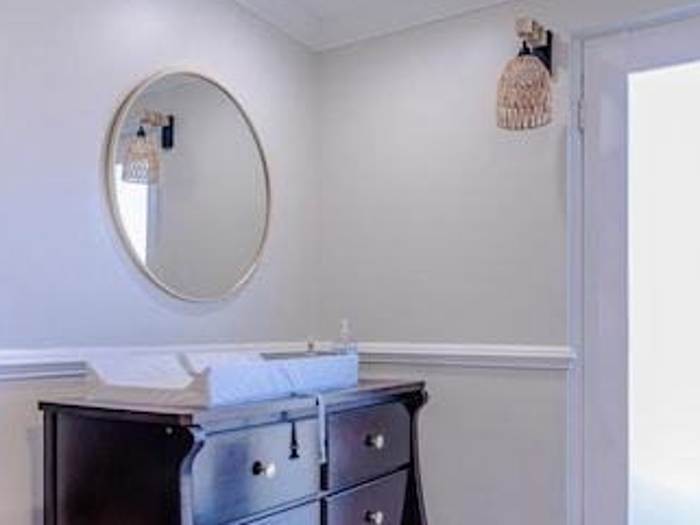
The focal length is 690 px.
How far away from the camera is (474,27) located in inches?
106

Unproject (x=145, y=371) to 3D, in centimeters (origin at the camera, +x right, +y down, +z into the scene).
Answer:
(-60, 32, 197)

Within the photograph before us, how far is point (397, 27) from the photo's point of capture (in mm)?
2843

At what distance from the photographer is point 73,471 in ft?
5.37

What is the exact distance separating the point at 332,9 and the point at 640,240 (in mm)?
1483

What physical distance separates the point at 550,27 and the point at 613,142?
47 cm

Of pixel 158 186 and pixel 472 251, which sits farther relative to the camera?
pixel 472 251

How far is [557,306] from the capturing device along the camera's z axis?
2455 mm

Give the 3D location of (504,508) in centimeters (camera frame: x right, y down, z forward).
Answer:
(55, 89, 249)

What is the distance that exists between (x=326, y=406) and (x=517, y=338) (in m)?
0.89

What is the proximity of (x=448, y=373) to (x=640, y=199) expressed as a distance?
89 cm

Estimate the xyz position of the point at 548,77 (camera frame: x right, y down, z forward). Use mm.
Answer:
(661, -619, 2466)

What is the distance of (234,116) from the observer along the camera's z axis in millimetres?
2551

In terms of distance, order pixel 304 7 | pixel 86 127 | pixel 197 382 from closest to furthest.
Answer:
pixel 197 382 → pixel 86 127 → pixel 304 7

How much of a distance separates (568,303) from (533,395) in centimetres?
34

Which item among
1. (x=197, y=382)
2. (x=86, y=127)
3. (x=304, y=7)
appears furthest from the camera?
(x=304, y=7)

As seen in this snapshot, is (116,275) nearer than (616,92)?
Yes

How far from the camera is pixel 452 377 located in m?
2.63

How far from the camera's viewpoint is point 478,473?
8.36ft

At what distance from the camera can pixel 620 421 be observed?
239 cm

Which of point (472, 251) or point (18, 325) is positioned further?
point (472, 251)

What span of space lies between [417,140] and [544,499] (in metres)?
1.41

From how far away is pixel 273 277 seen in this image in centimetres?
272
